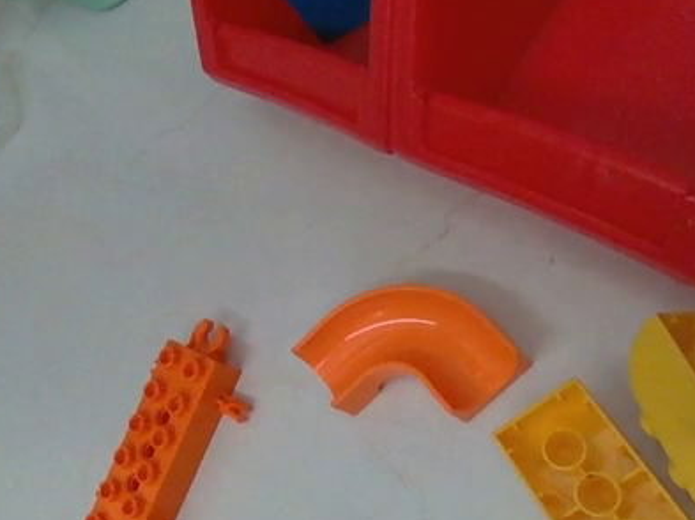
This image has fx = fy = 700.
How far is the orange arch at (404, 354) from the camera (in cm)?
26.3
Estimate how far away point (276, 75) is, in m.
0.294
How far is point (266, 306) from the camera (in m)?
0.312
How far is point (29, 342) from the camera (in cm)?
39.8
